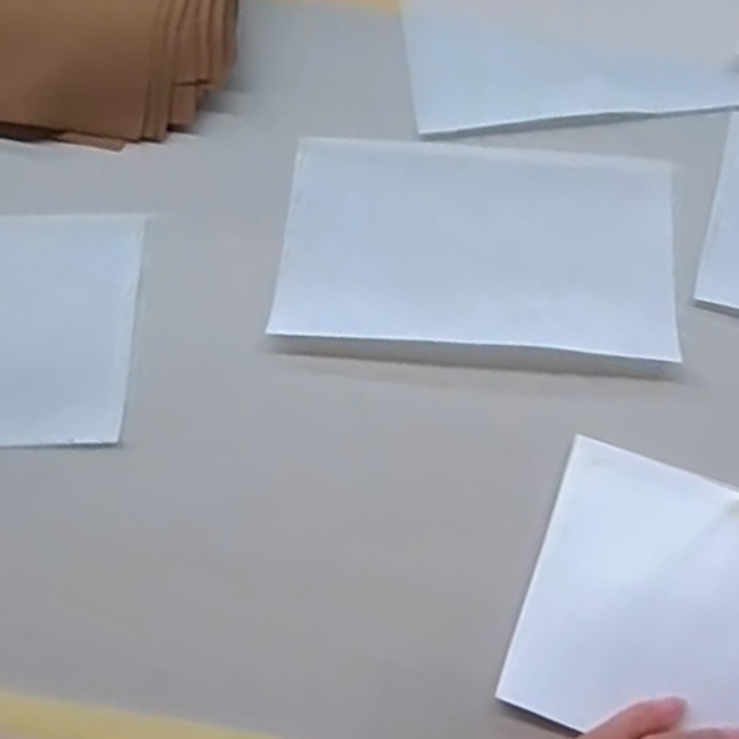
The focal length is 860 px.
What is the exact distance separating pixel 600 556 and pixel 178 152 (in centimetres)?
27.2

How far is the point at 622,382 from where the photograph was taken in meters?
0.373

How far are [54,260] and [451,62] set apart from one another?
211 mm

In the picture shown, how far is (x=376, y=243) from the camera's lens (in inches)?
15.72

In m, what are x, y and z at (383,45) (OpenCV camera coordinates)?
(0.010, -0.163, 0.438)

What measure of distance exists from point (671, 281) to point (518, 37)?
0.496ft

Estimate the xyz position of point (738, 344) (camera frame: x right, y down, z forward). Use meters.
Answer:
(0.166, -0.011, 0.367)

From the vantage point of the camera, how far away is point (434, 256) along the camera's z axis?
1.293ft

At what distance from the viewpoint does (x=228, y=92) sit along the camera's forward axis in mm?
432

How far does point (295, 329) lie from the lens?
15.17 inches

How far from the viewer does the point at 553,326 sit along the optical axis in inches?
14.86

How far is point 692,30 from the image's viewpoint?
0.432m

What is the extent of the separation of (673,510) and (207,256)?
0.233 metres

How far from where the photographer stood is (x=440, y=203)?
0.406 meters

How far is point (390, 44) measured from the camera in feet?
1.436

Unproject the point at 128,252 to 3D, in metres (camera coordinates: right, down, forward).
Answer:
(-0.106, -0.052, 0.405)
